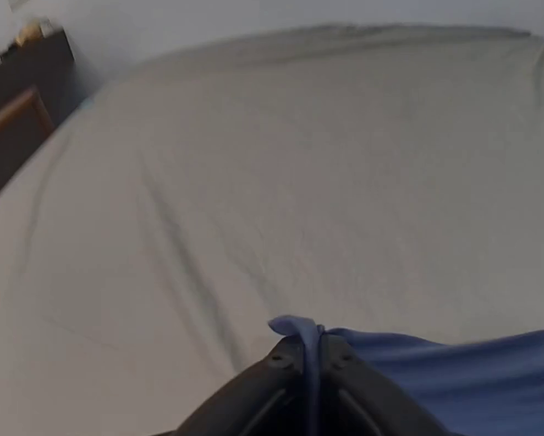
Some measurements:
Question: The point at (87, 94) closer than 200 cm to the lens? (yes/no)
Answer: Yes.

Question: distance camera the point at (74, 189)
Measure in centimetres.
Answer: 44.2 cm.

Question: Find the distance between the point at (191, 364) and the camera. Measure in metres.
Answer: 0.221 m.

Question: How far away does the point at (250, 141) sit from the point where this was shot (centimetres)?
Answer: 42.7 cm.

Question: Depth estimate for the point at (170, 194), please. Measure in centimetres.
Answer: 37.7 cm.

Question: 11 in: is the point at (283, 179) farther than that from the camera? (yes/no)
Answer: Yes.

